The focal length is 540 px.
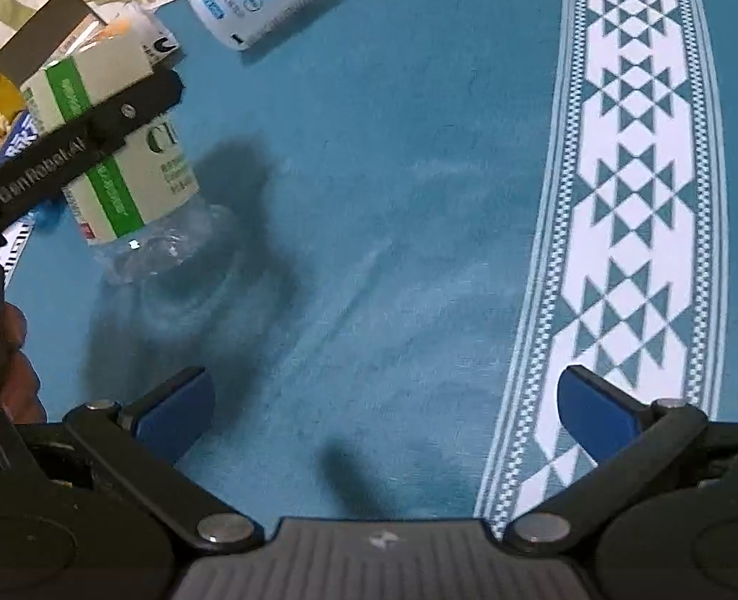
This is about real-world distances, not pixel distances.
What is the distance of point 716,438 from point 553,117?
0.528 ft

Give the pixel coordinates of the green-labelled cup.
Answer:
(146, 183)

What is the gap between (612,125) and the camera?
0.189 meters

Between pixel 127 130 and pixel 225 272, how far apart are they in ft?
0.321

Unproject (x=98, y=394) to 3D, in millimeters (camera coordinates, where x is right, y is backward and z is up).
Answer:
(-146, -262, -54)

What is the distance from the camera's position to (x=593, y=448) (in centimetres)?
11.4

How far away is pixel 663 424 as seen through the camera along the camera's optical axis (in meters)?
0.080

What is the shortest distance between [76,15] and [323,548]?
1.090m

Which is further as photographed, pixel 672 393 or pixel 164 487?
pixel 672 393

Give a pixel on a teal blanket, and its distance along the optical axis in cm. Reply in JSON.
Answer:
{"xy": [410, 161], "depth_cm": 22.9}

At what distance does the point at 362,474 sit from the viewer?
18.4cm

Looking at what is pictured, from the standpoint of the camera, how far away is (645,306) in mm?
161

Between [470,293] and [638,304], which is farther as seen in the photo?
[470,293]

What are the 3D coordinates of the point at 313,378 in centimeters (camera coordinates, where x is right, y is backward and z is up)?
(-2.1, -20.8, -3.1)

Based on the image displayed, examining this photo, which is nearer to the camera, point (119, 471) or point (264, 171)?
point (119, 471)

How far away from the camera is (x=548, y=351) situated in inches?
6.74

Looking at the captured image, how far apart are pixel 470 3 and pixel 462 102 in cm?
7.4

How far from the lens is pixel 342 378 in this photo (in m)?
0.202

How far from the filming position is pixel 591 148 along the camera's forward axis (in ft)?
0.625
